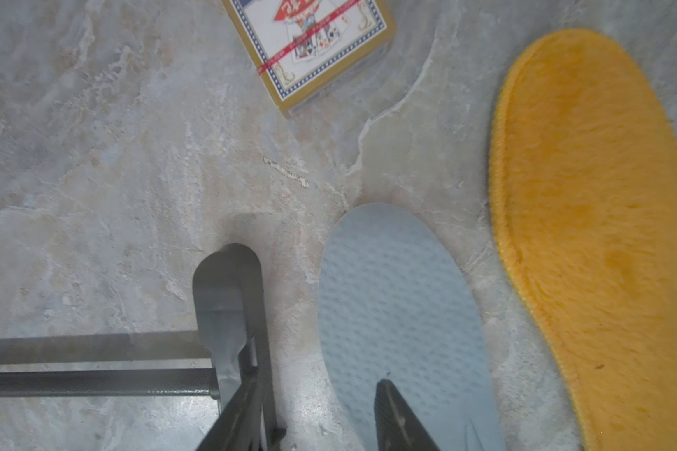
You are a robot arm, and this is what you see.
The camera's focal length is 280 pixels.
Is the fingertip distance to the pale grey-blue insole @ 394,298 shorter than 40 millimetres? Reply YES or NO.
NO
